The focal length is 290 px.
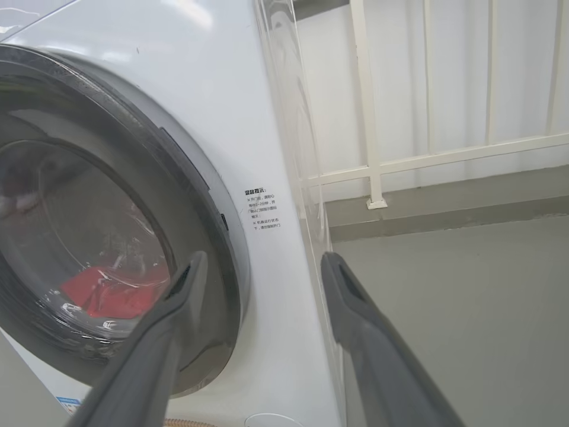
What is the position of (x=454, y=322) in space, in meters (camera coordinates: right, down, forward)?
(0.382, 0.246, 0.687)

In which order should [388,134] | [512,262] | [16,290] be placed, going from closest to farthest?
[16,290]
[512,262]
[388,134]

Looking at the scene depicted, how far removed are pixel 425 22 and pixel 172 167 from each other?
95.2cm

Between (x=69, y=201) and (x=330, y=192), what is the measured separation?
90.5 cm

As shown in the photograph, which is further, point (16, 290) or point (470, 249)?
point (470, 249)

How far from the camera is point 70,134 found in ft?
0.842

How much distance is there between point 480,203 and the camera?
39.73 inches

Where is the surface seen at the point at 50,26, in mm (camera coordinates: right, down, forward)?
(-218, -176, 243)

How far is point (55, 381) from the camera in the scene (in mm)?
495

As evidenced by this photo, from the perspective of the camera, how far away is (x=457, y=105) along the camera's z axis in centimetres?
96.5

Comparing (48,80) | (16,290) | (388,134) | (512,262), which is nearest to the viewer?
(48,80)

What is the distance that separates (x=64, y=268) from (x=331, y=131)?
2.880ft

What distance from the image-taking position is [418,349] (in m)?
0.633

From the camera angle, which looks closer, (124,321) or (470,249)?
(124,321)

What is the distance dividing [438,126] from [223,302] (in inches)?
38.60

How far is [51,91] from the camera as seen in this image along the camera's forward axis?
8.90 inches

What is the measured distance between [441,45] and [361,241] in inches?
25.92

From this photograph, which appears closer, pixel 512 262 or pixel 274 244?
pixel 274 244

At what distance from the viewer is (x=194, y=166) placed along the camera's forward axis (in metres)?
0.255

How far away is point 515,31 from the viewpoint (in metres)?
0.854

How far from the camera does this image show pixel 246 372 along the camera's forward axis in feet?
1.300

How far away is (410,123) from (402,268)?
478 millimetres

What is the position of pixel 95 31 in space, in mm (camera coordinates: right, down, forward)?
(-170, -165, 241)
